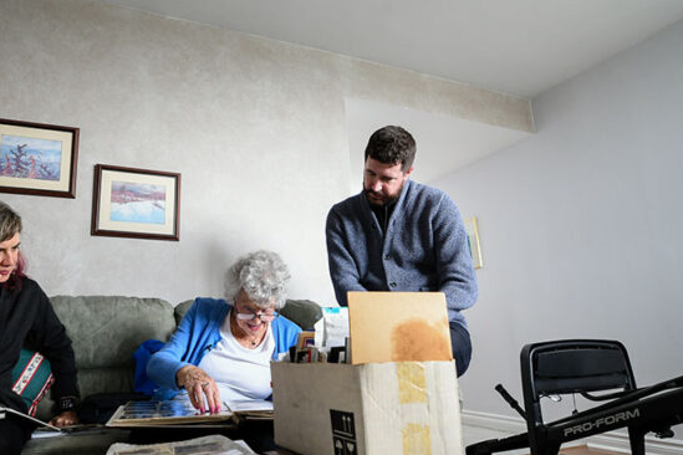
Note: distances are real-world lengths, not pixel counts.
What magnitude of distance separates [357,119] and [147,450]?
116 inches

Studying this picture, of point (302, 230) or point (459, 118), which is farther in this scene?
point (459, 118)

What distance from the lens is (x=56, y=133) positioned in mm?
2175

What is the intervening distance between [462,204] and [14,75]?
3.61 meters

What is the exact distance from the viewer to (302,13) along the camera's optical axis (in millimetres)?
2758

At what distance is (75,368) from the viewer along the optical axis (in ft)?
5.20

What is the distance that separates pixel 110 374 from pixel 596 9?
124 inches

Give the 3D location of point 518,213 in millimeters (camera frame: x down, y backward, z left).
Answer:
(-111, -4110, -1275)

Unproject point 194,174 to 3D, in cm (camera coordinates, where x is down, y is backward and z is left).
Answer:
(-28, -252, 78)

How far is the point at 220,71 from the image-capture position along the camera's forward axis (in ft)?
8.99

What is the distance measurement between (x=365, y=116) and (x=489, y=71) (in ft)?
2.96

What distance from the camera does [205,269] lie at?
8.05ft

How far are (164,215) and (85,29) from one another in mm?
1052

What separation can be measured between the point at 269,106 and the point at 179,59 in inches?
22.2

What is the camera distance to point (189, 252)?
242cm

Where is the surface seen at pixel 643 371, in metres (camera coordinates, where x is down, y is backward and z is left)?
(0.82, -3.24, -1.67)

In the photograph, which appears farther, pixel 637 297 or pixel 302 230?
pixel 637 297

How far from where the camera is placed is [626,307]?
338 cm

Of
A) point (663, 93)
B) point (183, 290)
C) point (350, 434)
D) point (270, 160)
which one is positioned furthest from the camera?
point (663, 93)

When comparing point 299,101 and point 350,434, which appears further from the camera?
point 299,101

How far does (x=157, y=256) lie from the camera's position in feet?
7.62

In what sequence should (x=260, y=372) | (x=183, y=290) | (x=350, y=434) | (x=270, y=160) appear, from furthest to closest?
(x=270, y=160) → (x=183, y=290) → (x=260, y=372) → (x=350, y=434)

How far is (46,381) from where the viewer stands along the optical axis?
147 cm
